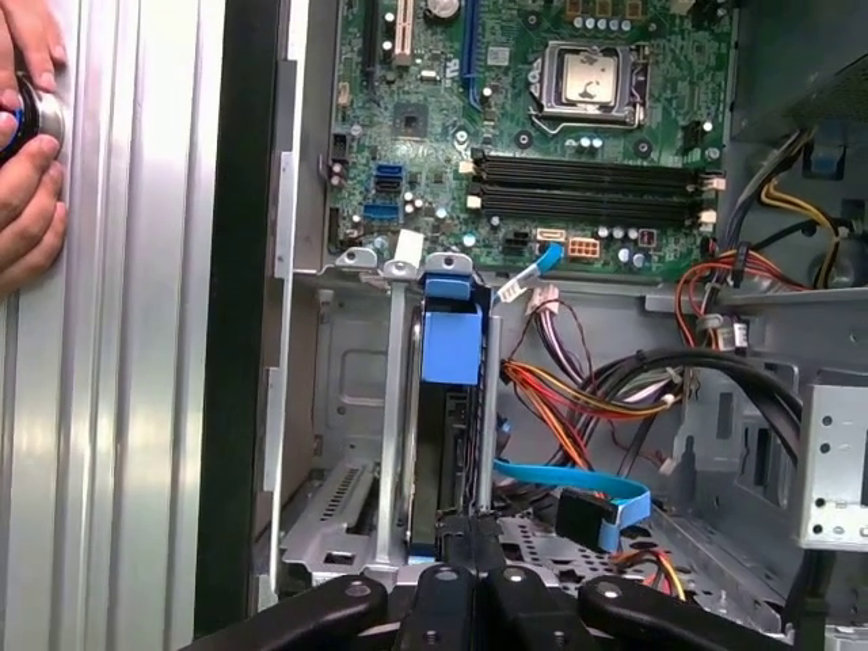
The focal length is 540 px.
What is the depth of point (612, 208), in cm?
33.2
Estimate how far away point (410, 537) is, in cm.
20.6
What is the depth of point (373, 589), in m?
0.107
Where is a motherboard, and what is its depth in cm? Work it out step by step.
Pixel: (507, 128)
Endpoints: (334, 121), (722, 142)
Apparent span = sqrt((722 - 334)^2 + (142 - 121)^2) = 389 px
Physical span ≈ 24.5 cm
Depth = focal length * physical span / apparent span = 540 * 24.5 / 389 = 34.0 cm
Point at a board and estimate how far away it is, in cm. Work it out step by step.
Pixel: (411, 118)
Endpoints: (334, 120), (723, 143)
Apparent span = sqrt((723 - 334)^2 + (143 - 120)^2) = 390 px
Physical span ≈ 24.5 cm
Depth = focal length * physical span / apparent span = 540 * 24.5 / 390 = 33.9 cm
